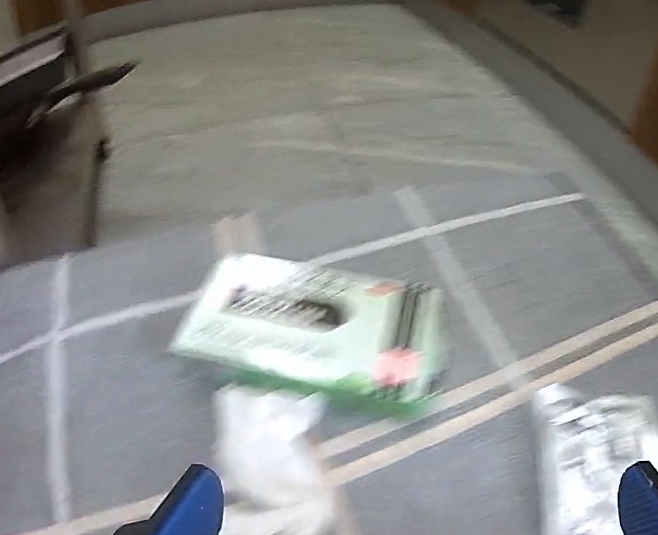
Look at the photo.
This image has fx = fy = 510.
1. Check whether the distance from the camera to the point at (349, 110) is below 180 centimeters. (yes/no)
yes
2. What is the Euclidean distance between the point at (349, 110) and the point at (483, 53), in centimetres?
Estimated: 42.9 centimeters.
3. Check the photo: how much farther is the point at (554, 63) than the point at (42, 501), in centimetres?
Estimated 67.2 centimeters.
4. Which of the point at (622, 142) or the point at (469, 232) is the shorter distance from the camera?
I'd say the point at (469, 232).
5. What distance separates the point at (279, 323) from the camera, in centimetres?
The point at (279, 323) sits about 25.7 centimeters away.
